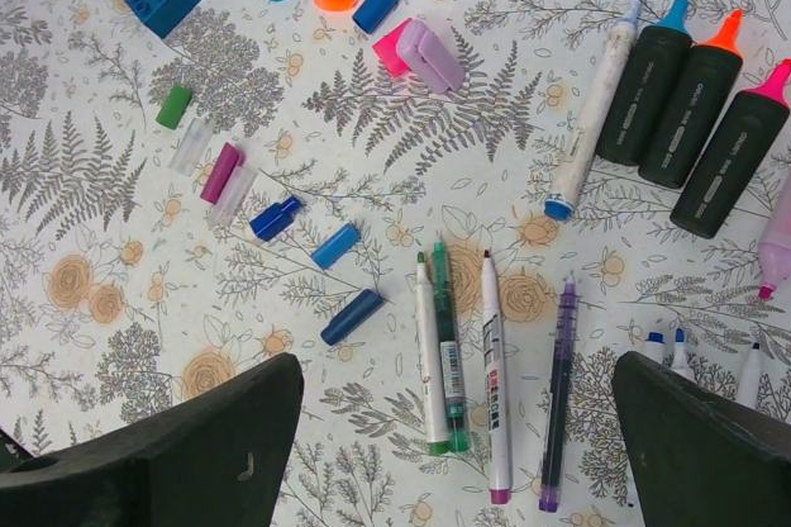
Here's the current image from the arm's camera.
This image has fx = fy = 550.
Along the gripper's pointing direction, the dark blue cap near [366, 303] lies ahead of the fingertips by 11.8 cm.
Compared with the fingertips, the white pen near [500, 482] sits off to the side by 2.1 cm to the right.
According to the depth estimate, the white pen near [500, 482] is 27.6 cm from the camera.
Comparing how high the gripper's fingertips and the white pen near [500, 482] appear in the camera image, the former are higher.
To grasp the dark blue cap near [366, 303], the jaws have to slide left.
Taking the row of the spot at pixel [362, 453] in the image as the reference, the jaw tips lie above it.
